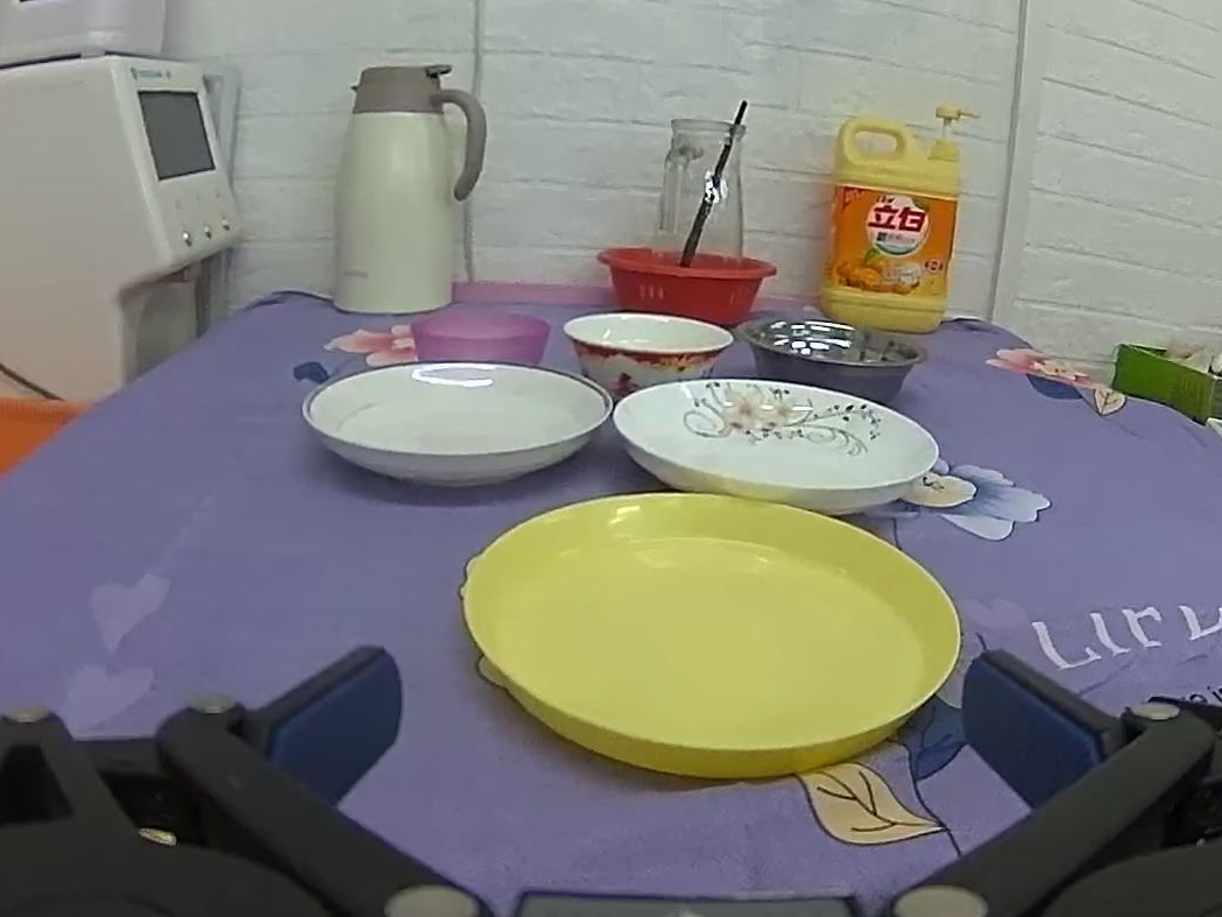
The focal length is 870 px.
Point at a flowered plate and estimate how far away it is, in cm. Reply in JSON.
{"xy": [776, 444], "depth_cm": 53.0}
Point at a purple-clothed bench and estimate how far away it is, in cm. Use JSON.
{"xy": [83, 558], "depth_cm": 31.9}
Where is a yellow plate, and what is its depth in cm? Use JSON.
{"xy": [712, 630], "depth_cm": 32.8}
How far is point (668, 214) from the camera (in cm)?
85.1
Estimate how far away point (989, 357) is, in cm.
88.4
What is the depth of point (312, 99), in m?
0.88
